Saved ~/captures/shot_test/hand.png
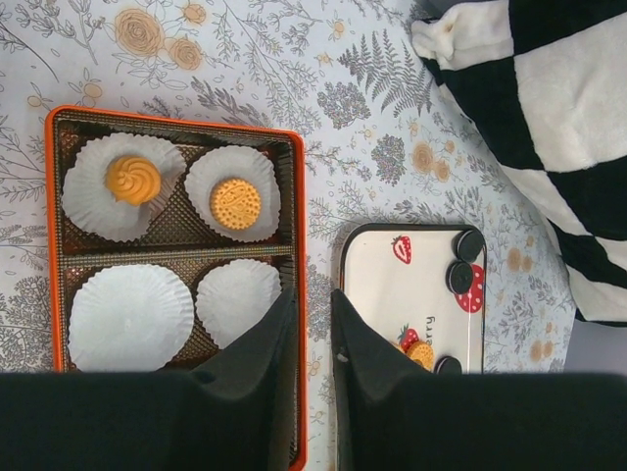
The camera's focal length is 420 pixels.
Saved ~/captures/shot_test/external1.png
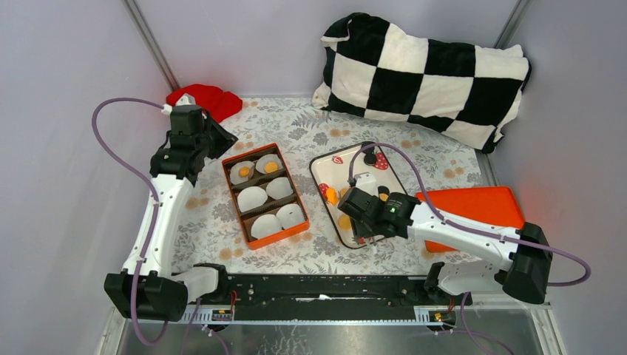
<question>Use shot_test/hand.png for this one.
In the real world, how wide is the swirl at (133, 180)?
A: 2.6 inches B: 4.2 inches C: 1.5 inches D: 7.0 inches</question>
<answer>C</answer>
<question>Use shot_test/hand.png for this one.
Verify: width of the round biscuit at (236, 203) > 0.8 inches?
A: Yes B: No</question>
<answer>A</answer>
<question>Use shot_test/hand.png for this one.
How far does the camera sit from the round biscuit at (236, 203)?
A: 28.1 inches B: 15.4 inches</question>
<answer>B</answer>
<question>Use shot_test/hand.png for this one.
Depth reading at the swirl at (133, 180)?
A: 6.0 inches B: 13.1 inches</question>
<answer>B</answer>
